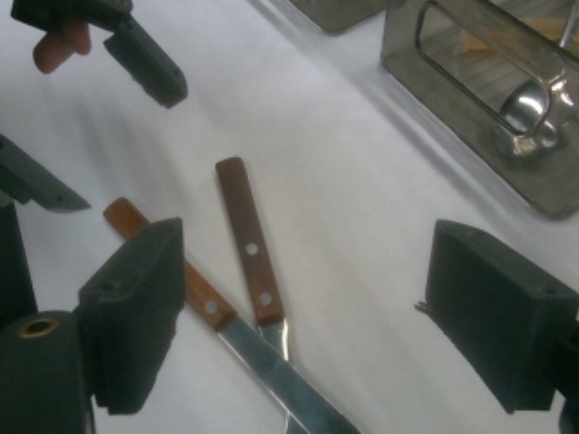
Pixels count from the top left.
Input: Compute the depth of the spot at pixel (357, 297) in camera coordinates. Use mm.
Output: Close to 190 millimeters.
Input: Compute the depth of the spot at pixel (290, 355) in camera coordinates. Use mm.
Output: Close to 178 millimeters.
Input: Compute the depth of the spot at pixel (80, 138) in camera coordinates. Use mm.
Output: Close to 255 millimeters.
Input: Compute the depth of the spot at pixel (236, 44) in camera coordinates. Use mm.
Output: Close to 293 millimeters.
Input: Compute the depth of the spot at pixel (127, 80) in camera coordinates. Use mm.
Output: Close to 280 millimeters.
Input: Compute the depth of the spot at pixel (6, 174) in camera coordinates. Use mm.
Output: Close to 143 millimeters.
